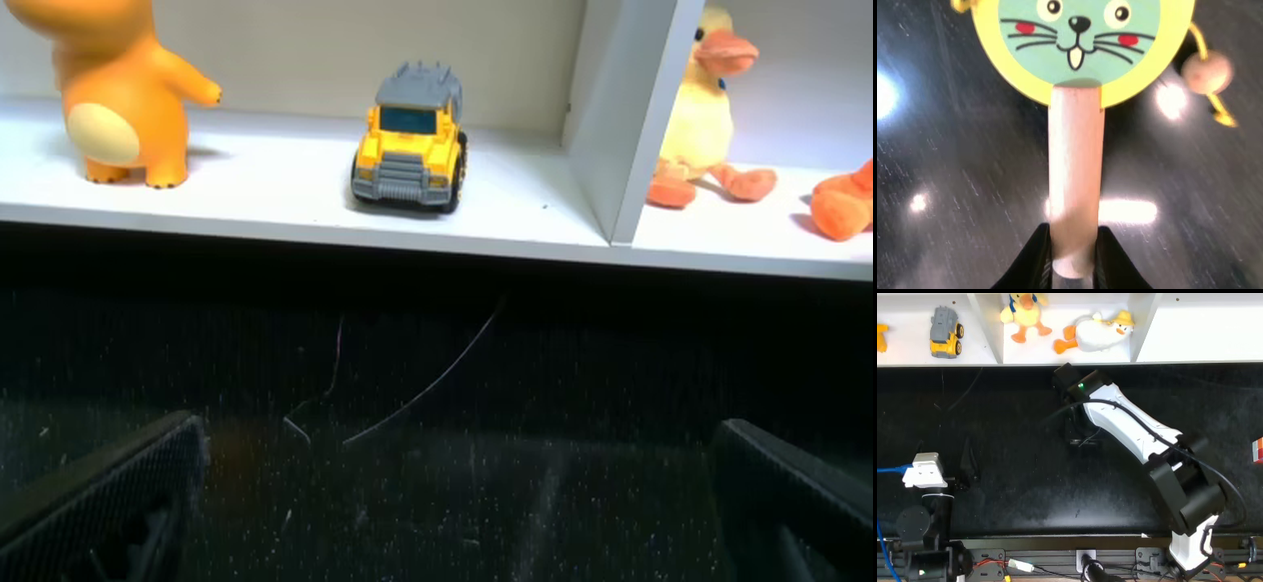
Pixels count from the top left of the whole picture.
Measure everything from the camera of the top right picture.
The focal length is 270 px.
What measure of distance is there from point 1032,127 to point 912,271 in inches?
3.97

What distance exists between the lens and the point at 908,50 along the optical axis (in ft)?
0.256

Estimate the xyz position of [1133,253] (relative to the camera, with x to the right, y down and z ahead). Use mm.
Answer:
(28, 48, 116)

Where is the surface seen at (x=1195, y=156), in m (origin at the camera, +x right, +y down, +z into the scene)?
(0.043, 0.004, 0.091)

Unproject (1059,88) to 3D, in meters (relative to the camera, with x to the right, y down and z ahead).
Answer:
(-0.003, -0.014, 0.067)

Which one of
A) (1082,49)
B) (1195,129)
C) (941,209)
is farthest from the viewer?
(941,209)

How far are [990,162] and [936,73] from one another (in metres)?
0.033

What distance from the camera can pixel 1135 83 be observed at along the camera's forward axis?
2.71 inches

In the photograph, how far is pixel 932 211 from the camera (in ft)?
0.359

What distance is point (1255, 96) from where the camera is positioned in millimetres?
80

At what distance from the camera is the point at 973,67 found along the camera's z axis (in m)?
0.080

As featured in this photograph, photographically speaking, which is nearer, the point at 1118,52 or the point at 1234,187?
the point at 1118,52

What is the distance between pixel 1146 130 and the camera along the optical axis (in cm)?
8.7

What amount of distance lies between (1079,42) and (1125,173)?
0.050 metres

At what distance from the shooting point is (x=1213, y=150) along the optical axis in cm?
8.9

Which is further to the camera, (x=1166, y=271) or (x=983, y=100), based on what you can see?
(x=1166, y=271)

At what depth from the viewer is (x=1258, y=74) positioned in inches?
3.00

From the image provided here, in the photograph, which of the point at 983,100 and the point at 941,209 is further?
the point at 941,209

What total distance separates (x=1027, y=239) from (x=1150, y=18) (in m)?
0.095

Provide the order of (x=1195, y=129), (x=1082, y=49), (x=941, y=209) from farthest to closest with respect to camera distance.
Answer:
(x=941, y=209) > (x=1195, y=129) > (x=1082, y=49)

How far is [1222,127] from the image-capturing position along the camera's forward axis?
85mm

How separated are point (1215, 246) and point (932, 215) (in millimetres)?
119

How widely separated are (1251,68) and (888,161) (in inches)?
4.85
